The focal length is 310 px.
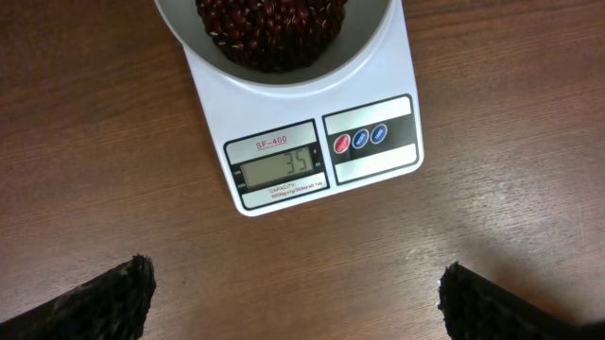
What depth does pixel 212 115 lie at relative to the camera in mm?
213

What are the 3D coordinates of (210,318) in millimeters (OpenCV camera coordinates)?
(-81, 129, 265)

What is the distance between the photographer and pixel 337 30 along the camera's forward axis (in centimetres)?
19.2

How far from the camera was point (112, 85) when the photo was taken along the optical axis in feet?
0.736

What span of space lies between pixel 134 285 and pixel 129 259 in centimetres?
18.8

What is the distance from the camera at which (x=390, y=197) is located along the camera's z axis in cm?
26.2

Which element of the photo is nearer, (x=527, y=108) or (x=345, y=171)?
(x=345, y=171)

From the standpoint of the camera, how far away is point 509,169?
0.882 ft

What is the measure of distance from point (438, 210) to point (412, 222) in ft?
0.082

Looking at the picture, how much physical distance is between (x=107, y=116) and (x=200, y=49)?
0.387 feet

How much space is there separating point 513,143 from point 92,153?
1.133ft

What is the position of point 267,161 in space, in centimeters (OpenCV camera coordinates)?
(-2.6, -0.6, 22.6)

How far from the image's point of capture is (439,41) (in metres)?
0.242

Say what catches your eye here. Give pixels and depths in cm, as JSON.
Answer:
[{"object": "white scale", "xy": [312, 150], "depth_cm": 22.8}, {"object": "white bowl", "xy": [368, 42], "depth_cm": 15.2}]

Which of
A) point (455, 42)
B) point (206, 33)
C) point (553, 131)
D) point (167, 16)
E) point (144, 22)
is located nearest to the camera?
point (167, 16)

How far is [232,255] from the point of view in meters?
0.257

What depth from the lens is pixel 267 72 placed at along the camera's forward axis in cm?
18.9

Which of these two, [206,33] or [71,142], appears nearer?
[206,33]
